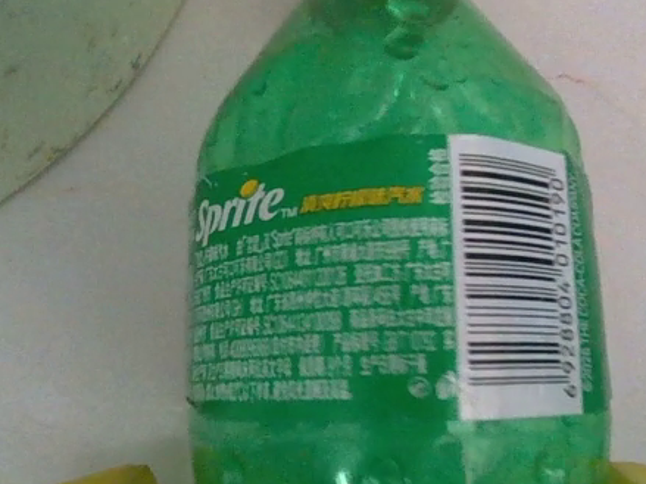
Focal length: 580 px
Taking 3 cm as the threshold, is the green Sprite bottle at (395, 369) beyond it from the camera?
yes
Tell me how far into the scene the spot at pixel (214, 418) sits, measured from the camera. No need to be exact.
approx. 7 cm
Tell me the distance between the camera and the spot at pixel (134, 159). No need to be exact.
approx. 12 cm
Depth-wise, which is further back, the spot at pixel (97, 216) or the spot at pixel (562, 364)?
the spot at pixel (97, 216)
